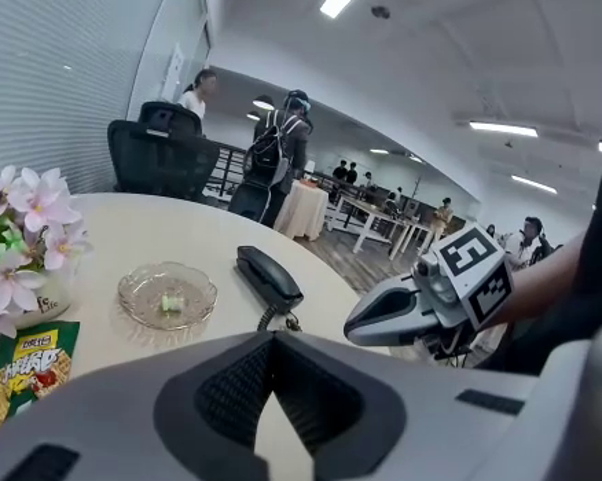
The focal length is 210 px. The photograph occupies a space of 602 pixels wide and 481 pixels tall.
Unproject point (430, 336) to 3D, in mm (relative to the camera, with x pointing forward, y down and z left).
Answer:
(221, 113, -156)

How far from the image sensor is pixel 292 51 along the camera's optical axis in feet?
8.513

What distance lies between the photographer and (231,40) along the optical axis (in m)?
2.295

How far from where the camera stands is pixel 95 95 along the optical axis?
0.511 metres

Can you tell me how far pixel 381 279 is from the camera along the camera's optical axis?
2.641 m

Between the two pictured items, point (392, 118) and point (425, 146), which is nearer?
point (392, 118)

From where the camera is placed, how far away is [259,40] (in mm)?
2394

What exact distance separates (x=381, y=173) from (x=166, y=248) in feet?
16.341

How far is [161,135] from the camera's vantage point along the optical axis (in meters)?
0.663

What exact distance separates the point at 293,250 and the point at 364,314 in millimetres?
451

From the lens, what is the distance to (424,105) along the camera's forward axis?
134.37 inches

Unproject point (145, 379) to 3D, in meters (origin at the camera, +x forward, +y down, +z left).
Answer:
(0.049, 0.046, 0.048)

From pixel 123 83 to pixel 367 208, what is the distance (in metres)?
3.354

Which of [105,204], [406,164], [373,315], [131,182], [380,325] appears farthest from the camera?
[406,164]

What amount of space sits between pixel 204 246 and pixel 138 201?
0.362m

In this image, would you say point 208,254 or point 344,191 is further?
point 344,191

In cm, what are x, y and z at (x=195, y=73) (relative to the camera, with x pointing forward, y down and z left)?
(204.0, -221.4, 131.8)

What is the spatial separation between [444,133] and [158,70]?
5107mm

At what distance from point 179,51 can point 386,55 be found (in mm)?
3359

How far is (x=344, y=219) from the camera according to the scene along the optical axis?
13.737ft

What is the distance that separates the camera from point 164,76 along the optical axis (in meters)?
1.130

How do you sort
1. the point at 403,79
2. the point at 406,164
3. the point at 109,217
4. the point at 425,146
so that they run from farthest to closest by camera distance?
the point at 406,164 → the point at 425,146 → the point at 403,79 → the point at 109,217

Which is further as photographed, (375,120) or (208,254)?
(375,120)
